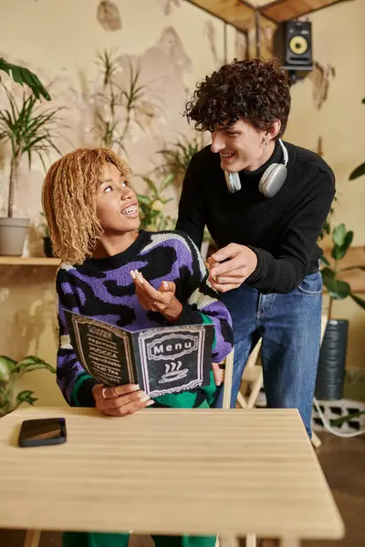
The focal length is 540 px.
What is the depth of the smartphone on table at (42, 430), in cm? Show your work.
Opposite edges: (18, 434), (66, 430)
Physical span ≈ 9.0 cm
Span in the image = √((66 - 18)² + (434 - 430)²) = 48 px
Distance = focal length × physical span / span in the image = 540 × 9.0 / 48 = 101.2 cm
